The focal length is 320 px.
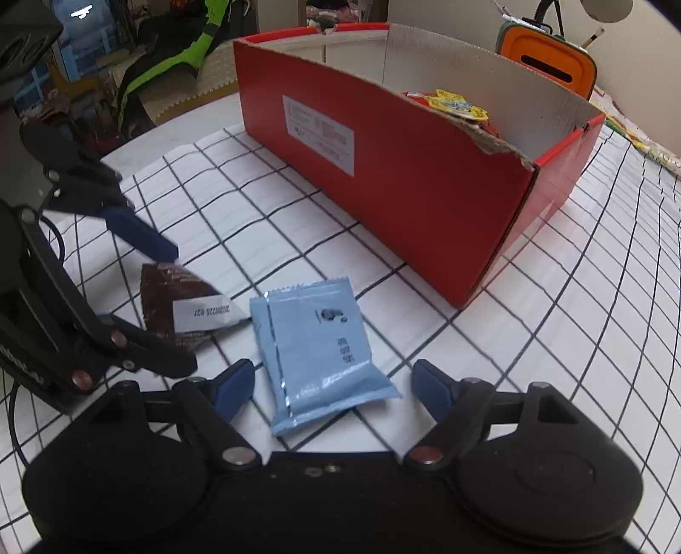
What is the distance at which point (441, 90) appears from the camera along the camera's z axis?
256mm

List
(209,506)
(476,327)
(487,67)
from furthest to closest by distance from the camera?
(487,67), (476,327), (209,506)

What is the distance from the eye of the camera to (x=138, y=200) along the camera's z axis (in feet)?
0.811

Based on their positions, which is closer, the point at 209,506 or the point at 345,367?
the point at 209,506

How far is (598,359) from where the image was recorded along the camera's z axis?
0.523 ft

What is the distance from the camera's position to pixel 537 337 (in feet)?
0.564

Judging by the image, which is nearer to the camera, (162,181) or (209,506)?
(209,506)

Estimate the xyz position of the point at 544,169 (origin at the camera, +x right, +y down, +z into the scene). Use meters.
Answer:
(0.085, -0.049, 0.101)

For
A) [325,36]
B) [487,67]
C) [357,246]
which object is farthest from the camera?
[325,36]

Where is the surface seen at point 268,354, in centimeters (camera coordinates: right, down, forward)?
(-3.3, 3.1, 15.2)

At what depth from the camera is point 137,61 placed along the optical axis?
1.090 m

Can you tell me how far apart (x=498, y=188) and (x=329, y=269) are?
4.60 inches

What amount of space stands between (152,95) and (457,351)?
1781 millimetres

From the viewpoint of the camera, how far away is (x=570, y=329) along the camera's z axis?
174mm

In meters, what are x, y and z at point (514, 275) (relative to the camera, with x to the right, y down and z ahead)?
(0.127, -0.010, 0.199)

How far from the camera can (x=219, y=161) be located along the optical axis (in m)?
0.274

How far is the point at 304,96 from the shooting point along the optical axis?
0.580 ft

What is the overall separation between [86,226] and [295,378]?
0.260 metres

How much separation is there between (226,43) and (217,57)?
0.381ft

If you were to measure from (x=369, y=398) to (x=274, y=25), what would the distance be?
7.203ft

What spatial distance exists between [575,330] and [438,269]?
0.115m

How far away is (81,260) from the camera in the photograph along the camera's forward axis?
207mm
